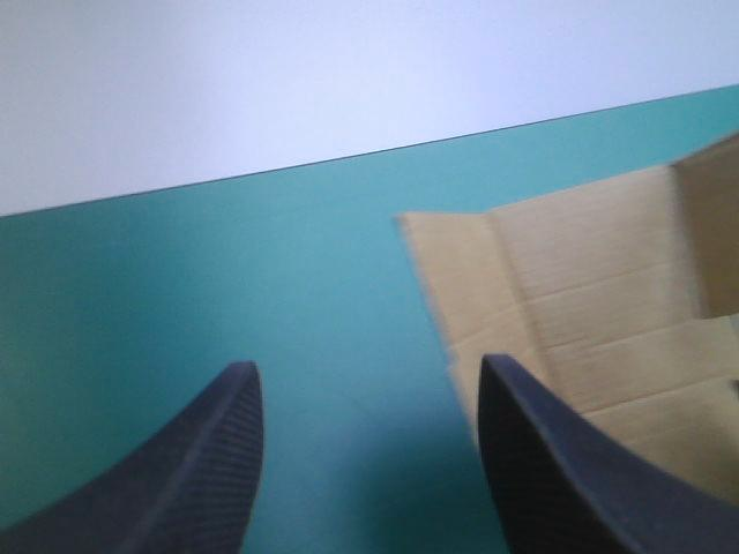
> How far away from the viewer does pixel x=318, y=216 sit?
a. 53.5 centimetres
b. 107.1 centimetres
a.
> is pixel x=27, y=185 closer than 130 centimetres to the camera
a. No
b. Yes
b.
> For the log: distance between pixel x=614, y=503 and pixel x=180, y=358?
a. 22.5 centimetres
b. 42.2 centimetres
b.
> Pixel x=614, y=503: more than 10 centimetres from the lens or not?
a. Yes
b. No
b.
